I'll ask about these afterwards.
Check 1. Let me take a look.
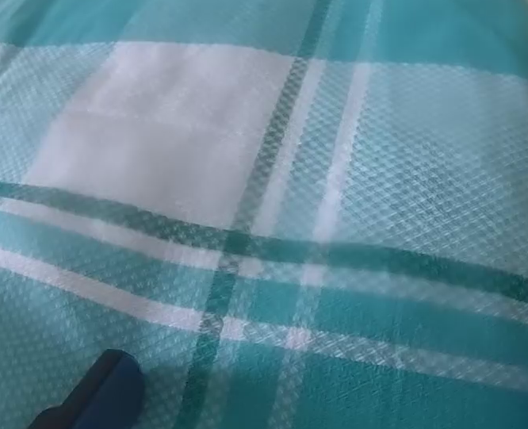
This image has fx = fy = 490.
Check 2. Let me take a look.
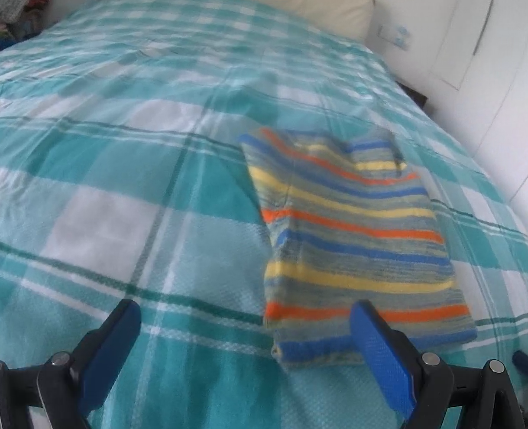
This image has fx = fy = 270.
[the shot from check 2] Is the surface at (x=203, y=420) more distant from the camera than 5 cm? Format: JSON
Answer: {"value": true}
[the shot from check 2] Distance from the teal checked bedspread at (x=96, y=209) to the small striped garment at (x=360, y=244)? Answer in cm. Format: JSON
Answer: {"value_cm": 21.2}
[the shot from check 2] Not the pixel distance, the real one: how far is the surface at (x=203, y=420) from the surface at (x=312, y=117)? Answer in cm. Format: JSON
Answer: {"value_cm": 37.9}
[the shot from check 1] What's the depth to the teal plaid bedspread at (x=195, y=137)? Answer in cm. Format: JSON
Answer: {"value_cm": 14.3}
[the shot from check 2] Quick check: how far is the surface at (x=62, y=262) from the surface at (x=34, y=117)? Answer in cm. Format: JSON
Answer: {"value_cm": 25.1}
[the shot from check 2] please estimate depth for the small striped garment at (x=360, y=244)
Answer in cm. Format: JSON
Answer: {"value_cm": 21.1}
